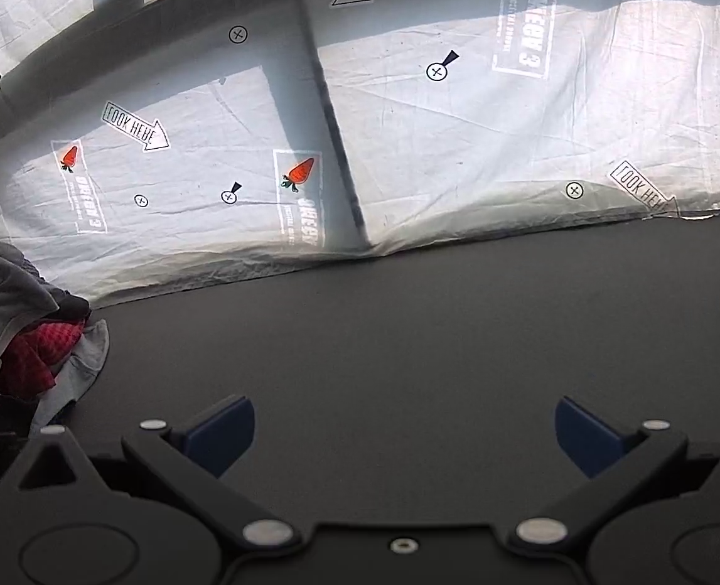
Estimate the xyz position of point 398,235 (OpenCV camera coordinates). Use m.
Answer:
(0.064, -0.093, 0.770)

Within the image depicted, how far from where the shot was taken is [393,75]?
0.616 metres

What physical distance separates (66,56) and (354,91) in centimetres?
53.6

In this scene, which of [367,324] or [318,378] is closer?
[318,378]

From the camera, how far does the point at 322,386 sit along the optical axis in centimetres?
56.5

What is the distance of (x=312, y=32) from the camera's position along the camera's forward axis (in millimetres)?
592

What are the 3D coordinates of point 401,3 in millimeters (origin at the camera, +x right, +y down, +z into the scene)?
(47, -391, 550)

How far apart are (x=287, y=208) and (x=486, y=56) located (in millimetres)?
405

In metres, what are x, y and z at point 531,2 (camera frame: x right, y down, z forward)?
(0.223, -0.395, 0.518)

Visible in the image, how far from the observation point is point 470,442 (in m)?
0.438

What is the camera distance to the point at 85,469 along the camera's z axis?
0.069 metres

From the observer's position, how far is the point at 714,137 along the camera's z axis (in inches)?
22.60

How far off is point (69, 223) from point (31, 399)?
1.365 feet

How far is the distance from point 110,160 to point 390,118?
20.55 inches

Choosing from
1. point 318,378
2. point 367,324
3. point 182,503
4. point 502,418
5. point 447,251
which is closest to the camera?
point 182,503

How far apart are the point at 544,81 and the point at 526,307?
0.328 meters

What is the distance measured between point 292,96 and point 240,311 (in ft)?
1.151

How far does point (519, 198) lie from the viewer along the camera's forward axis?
28.52 inches

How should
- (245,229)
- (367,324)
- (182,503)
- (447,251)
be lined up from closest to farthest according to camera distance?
(182,503)
(367,324)
(447,251)
(245,229)

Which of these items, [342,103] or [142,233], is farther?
[142,233]

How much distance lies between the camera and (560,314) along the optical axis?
54.9cm

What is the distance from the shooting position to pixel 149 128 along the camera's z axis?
71.3cm

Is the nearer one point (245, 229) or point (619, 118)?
point (619, 118)
